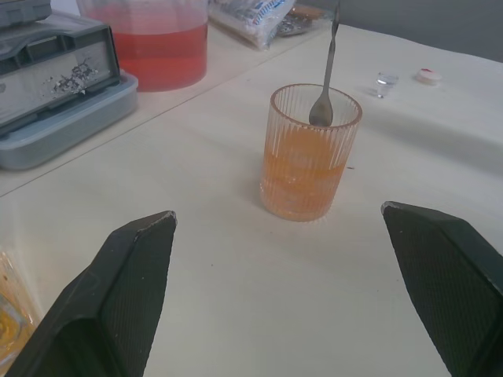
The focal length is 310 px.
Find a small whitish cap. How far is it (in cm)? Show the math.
Location: (425, 76)
Edge pixels: (417, 72), (439, 81)
Size in the image = √((439 − 417)² + (81 − 72)²) = 24 px
Actual size ≈ 3.7 cm
Distance from the camera = focal length × actual size / size in the image = 310 × 3.7 / 24 = 47.8 cm
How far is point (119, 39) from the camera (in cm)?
35.9
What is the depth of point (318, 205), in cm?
25.4
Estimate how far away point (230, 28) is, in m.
0.585
